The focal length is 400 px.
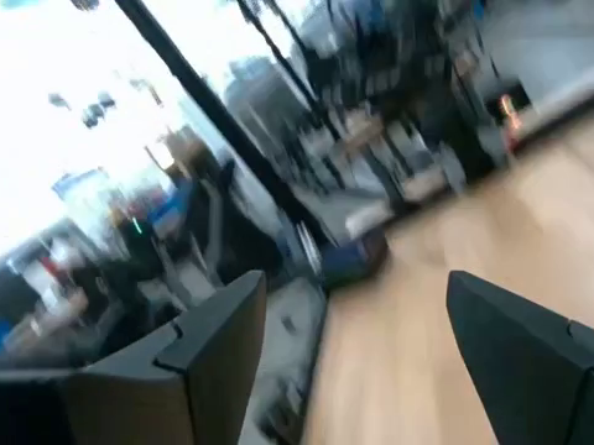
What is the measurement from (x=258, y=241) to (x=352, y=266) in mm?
1631

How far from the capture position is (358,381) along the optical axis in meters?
0.526

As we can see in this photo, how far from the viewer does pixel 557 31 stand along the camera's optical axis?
156.19 inches

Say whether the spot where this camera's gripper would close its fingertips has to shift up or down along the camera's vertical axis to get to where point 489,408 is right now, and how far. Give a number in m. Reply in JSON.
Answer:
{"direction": "down", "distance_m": 0.022}

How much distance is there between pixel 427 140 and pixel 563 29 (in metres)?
4.270

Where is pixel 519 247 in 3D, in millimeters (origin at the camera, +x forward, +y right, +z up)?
(520, 299, -34)

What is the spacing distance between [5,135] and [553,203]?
4.549 m

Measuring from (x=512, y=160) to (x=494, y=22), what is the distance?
5258mm

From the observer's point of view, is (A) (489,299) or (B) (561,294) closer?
(A) (489,299)

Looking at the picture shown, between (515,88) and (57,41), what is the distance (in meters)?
3.932

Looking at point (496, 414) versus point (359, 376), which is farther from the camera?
point (359, 376)

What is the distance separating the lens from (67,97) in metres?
3.981

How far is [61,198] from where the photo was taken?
13.407ft

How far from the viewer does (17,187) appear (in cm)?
396.0

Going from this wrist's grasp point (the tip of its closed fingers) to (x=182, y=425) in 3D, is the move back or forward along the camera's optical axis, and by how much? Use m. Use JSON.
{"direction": "back", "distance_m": 0.050}

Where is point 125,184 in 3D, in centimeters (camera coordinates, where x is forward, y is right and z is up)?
(423.9, -174.9, 38.8)

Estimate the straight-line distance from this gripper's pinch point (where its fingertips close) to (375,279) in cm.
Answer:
63.2

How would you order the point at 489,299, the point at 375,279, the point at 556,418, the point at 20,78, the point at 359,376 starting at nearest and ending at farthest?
the point at 556,418 < the point at 489,299 < the point at 359,376 < the point at 375,279 < the point at 20,78

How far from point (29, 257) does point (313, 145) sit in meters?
3.107

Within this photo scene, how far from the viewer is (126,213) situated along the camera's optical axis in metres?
4.264

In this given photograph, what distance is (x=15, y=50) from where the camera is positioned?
12.262 ft

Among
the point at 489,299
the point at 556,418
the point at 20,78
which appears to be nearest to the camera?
the point at 556,418

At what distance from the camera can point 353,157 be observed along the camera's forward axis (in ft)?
6.778

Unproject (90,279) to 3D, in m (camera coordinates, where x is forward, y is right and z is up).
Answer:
(3.765, -1.860, -0.521)

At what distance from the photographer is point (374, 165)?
212.1 centimetres

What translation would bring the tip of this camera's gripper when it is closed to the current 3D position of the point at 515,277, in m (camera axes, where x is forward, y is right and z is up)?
(0.371, 0.253, -0.050)
